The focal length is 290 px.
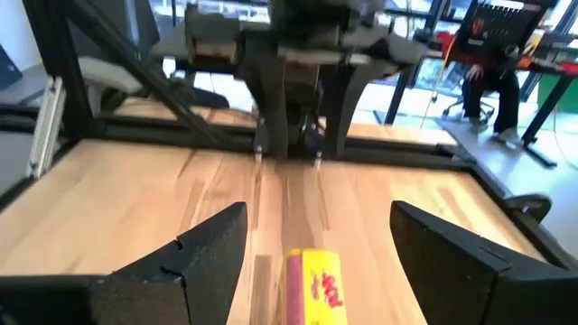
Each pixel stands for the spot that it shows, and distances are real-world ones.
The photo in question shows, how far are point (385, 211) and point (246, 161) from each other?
9.81 inches

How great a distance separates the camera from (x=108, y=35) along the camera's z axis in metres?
0.420

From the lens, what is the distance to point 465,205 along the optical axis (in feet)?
1.626

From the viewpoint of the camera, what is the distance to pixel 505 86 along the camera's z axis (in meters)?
2.532

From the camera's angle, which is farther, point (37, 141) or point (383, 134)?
point (383, 134)

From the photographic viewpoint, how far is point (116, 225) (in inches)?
14.41

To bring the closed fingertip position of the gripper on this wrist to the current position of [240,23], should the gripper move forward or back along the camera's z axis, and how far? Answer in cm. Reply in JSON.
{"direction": "forward", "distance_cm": 8.6}

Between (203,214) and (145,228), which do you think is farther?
(203,214)

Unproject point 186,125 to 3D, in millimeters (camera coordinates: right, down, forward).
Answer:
(-190, -65, 511)

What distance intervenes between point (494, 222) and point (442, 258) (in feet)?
1.616

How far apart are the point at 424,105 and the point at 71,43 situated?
3.399 m

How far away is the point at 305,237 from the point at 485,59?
2152 millimetres

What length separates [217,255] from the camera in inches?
3.01

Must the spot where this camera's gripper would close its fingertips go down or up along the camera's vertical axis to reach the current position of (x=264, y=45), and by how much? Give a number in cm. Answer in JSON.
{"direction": "up", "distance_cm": 10.0}

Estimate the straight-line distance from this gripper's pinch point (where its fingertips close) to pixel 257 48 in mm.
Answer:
138

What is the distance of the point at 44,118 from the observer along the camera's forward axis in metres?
0.432

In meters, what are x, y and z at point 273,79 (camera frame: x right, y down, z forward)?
(-0.015, -0.058, 0.206)

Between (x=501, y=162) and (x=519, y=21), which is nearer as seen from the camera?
(x=519, y=21)

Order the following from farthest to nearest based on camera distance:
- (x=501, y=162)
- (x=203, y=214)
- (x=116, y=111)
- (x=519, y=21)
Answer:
(x=501, y=162) > (x=519, y=21) > (x=116, y=111) > (x=203, y=214)

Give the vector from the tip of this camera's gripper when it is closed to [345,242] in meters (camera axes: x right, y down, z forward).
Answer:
(0.058, 0.088, 0.284)

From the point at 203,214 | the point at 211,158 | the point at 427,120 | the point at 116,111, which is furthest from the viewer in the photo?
the point at 427,120

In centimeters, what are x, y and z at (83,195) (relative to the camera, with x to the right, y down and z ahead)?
(-29.2, 4.5, 40.0)

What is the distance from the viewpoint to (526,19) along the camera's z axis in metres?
1.807

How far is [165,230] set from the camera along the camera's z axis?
37.0 centimetres

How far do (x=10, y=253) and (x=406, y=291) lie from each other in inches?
17.58

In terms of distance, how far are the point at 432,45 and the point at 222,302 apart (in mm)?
2426

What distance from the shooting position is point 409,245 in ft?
0.297
